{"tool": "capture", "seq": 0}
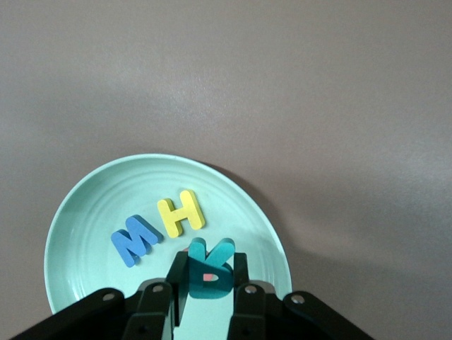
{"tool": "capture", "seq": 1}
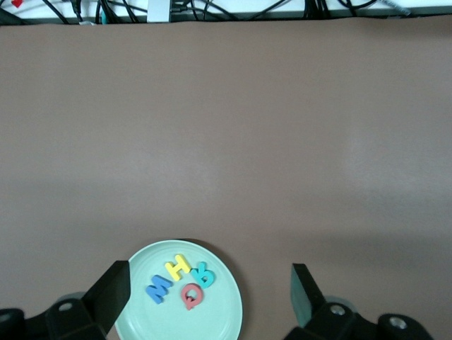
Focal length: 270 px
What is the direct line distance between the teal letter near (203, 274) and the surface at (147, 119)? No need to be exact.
About 0.26 meters
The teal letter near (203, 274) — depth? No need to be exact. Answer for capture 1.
About 0.42 meters
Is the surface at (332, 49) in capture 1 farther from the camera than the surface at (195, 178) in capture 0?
Yes
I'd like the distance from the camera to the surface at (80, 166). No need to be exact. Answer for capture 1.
About 0.46 meters
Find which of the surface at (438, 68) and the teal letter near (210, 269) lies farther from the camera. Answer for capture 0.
The surface at (438, 68)
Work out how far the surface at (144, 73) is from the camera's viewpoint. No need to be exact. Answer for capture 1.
About 0.45 meters
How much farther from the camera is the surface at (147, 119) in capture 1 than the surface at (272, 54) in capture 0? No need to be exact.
0.25 meters
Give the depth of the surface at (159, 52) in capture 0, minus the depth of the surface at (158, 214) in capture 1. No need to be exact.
-0.22 meters
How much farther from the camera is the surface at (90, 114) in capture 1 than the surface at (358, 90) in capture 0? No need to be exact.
0.27 meters
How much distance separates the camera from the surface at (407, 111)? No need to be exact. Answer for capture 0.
About 0.19 meters
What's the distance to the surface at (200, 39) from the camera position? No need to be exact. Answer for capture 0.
About 0.21 meters
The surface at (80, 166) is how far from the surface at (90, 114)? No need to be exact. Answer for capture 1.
About 0.09 meters
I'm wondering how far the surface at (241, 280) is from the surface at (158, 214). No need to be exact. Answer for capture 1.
About 0.17 meters
